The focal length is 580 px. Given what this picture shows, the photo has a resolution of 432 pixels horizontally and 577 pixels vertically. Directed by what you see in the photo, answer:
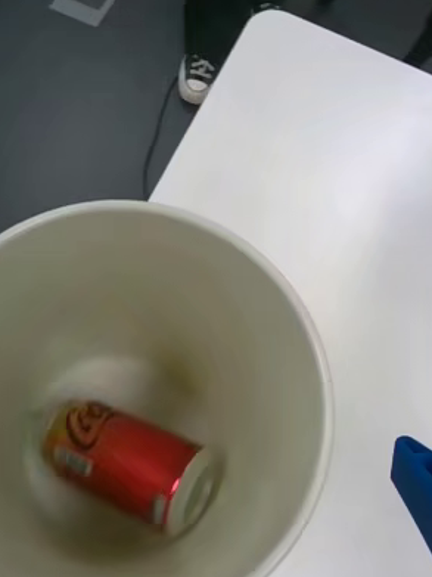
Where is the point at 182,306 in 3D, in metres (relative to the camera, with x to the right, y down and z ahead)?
(-0.023, 0.012, 0.388)

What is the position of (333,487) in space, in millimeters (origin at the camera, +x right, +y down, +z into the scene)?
(102, 174, 510)

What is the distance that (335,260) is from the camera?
1.955 ft

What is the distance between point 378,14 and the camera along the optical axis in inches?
69.19

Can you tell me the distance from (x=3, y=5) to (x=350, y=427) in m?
1.582

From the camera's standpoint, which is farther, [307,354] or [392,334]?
[392,334]

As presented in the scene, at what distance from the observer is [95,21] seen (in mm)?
1604

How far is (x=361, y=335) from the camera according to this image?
1.868 feet

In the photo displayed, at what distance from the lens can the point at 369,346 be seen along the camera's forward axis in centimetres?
56.6

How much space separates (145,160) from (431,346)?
104.3 centimetres

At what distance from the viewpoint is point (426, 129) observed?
26.80 inches

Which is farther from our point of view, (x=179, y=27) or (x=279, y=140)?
(x=179, y=27)

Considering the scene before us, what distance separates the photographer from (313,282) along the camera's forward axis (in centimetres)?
58.2

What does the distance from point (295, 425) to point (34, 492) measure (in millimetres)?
195

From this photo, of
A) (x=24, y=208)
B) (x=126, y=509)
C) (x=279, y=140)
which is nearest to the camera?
(x=126, y=509)

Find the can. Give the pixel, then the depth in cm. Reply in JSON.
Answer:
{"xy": [127, 465], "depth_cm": 36.4}

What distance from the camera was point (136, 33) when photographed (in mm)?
1604

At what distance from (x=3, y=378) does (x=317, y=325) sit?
312mm

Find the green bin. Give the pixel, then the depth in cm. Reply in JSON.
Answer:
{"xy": [274, 303], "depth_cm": 32.1}
